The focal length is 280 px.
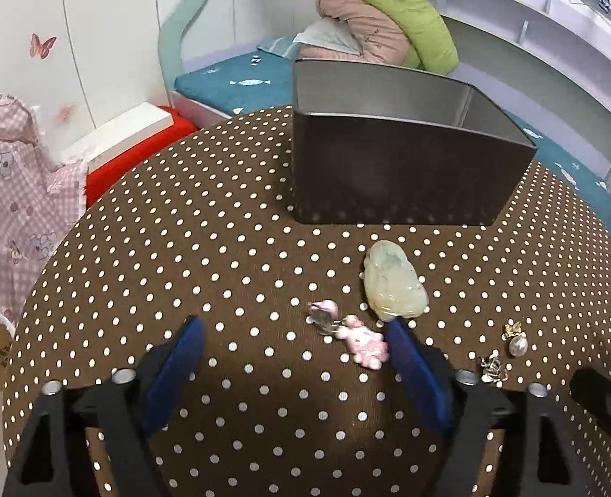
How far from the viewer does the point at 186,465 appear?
0.266ft

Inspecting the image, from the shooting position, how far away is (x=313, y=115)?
0.106 meters

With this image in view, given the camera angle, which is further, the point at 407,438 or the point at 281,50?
the point at 281,50

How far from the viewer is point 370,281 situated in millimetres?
130

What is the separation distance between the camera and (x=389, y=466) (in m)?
0.085

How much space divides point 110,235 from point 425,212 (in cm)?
20.1

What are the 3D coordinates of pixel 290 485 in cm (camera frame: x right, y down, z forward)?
(-0.5, 9.4, 8.0)

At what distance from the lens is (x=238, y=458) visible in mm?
86

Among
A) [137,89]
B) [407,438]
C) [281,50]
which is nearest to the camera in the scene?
[407,438]

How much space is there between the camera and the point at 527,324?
0.401ft

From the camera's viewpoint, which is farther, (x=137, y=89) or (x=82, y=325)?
(x=137, y=89)

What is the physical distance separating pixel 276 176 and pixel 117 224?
0.376 feet

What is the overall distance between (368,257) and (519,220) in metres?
0.144

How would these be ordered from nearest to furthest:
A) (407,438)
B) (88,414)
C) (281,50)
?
(88,414)
(407,438)
(281,50)

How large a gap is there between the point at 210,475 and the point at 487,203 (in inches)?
8.19

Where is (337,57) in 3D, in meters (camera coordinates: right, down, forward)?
(0.145, -0.830, 1.007)

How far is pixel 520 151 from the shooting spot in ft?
0.376

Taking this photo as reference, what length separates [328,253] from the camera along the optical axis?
5.85 inches

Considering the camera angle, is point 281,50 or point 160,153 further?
point 281,50

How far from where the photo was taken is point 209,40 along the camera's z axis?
3.348ft

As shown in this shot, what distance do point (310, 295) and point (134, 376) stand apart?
3.46 inches

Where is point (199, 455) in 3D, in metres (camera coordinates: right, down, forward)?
(-0.042, 0.085, 0.085)

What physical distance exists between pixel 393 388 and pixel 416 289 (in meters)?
0.048
